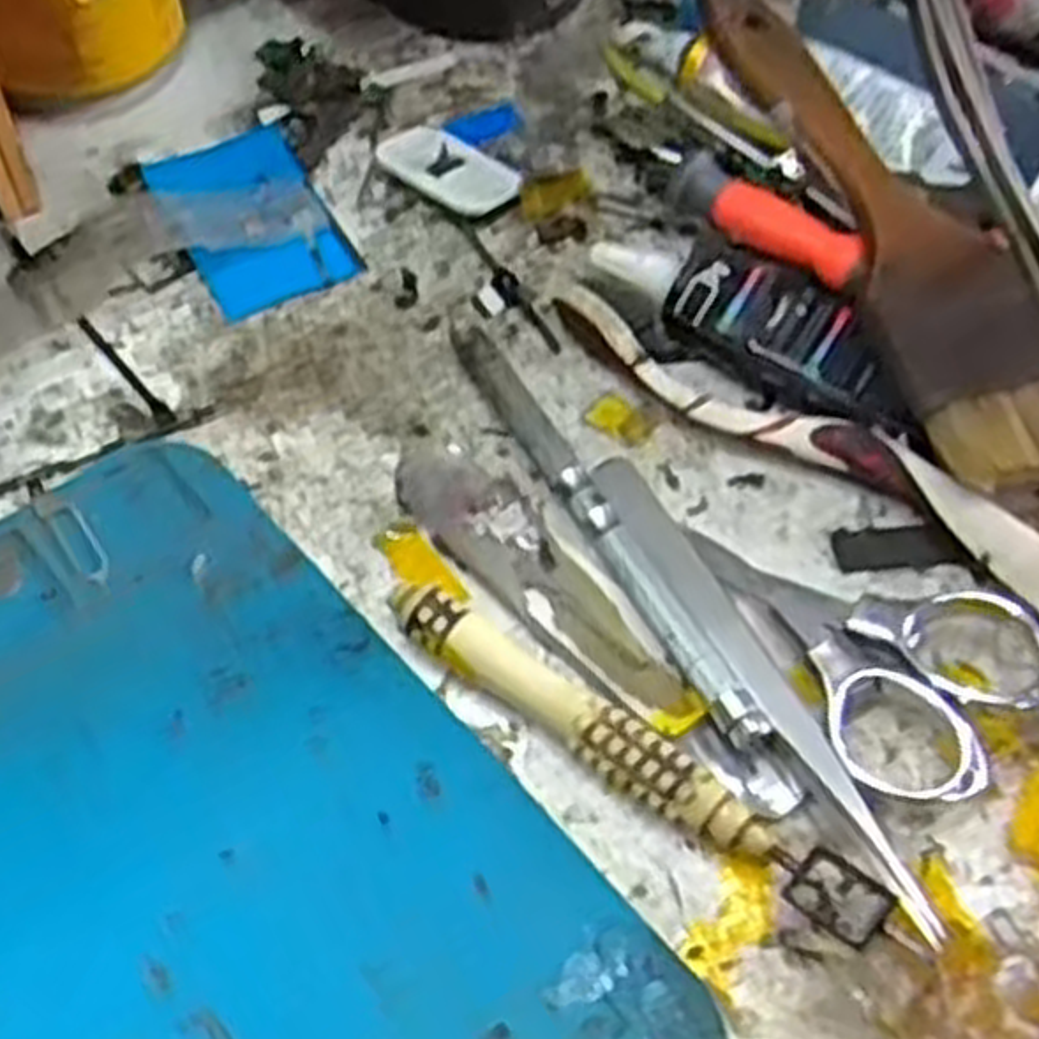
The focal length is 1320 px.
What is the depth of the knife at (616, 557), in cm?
29.6
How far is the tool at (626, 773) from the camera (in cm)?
26.6
